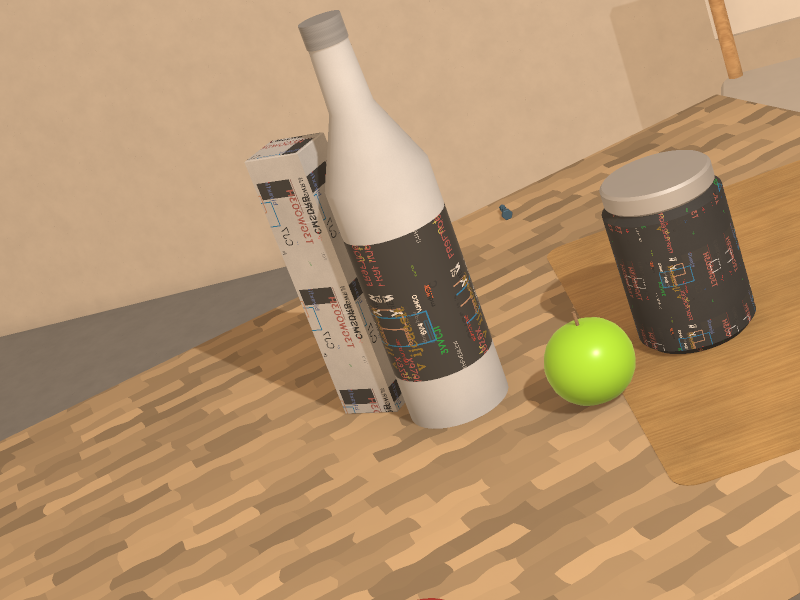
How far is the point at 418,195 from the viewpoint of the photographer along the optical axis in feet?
3.330

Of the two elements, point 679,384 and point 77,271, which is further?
point 77,271

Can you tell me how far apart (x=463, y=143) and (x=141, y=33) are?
89.5 cm

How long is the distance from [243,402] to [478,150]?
8.948 feet

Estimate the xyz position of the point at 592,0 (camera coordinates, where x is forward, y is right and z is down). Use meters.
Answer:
(3.668, 0.472, -0.735)

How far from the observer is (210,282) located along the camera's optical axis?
423.2 centimetres

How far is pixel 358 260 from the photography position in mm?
1038

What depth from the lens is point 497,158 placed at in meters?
3.900

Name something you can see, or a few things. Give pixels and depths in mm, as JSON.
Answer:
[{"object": "box", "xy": [323, 271], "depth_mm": 1088}, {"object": "jar", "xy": [677, 252], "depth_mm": 1013}]

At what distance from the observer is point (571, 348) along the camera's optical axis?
39.48 inches

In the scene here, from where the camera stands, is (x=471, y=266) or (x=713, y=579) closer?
(x=713, y=579)

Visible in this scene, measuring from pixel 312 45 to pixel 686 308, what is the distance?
1.023ft

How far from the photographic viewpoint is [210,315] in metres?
4.015

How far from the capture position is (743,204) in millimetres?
1254

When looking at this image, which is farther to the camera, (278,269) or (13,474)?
(278,269)

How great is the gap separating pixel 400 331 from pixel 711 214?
0.749 ft

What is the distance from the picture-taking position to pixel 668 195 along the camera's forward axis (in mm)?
1001

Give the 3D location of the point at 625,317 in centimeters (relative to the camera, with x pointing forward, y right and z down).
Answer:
(113.7, 17.2, 1.3)
